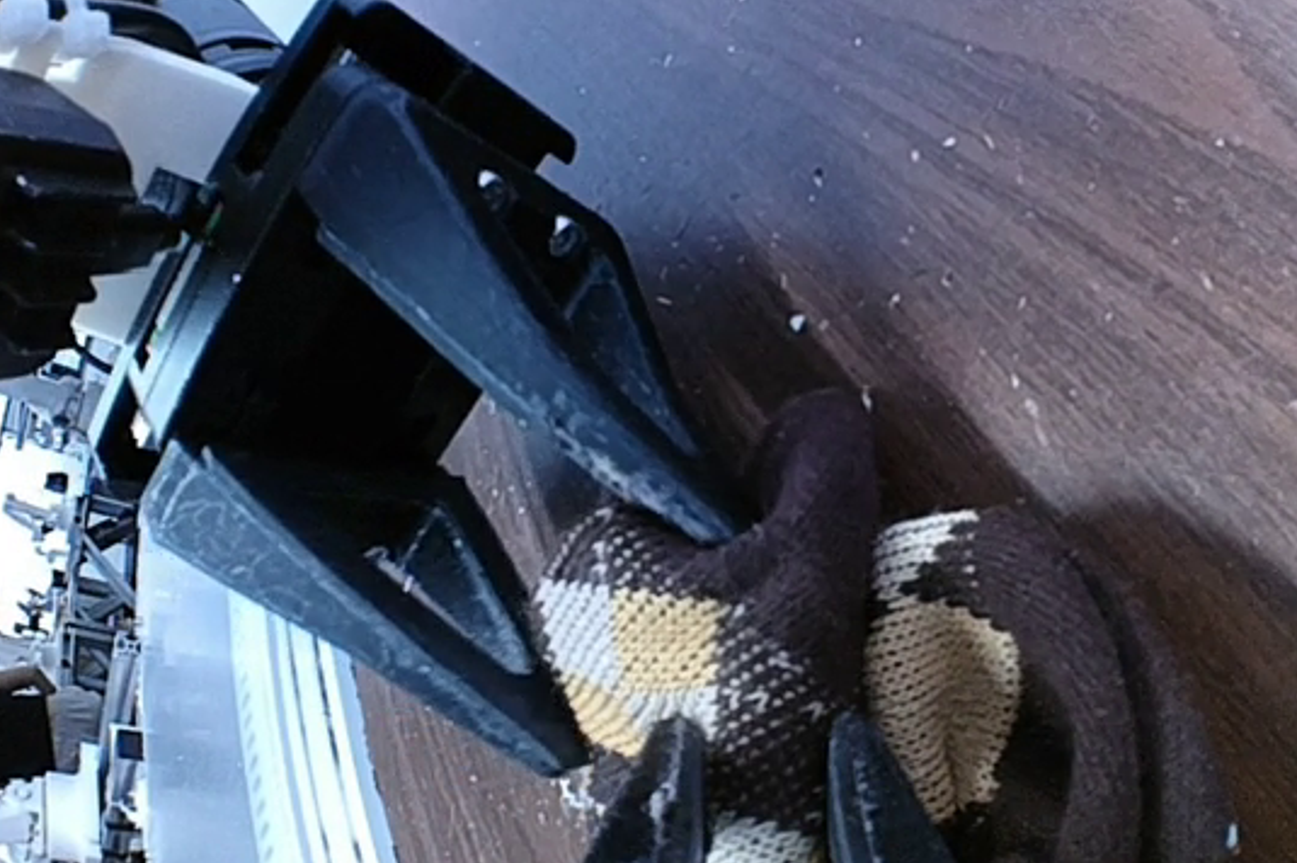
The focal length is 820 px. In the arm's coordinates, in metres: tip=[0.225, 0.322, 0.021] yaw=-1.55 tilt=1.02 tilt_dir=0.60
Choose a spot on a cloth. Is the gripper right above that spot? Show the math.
Cloth: at (1021, 689)
Spot straight below the gripper: (879, 734)
Offset right in the picture ≈ 0.027 m
Offset up in the picture ≈ 0.007 m
Picture right, in the arm's axes = (cos(yaw), sin(yaw)) = (cos(-1.55), sin(-1.55)) = (0.021, -1.000)
Picture up, in the arm's axes = (-sin(yaw), cos(yaw)) = (1.000, 0.021)
Move = offset right * picture right + offset up * picture up = 0.027 * (0.021, -1.000) + 0.007 * (1.000, 0.021) = (0.008, -0.027) m
Goal = tip + move = (0.225, 0.322) + (0.008, -0.027) = (0.233, 0.295) m
Distance to move = sqrt(0.008^2 + (-0.027)^2) = 0.028 m
Lined up (within 0.02 m)? 0.028 >= 0.02, so no
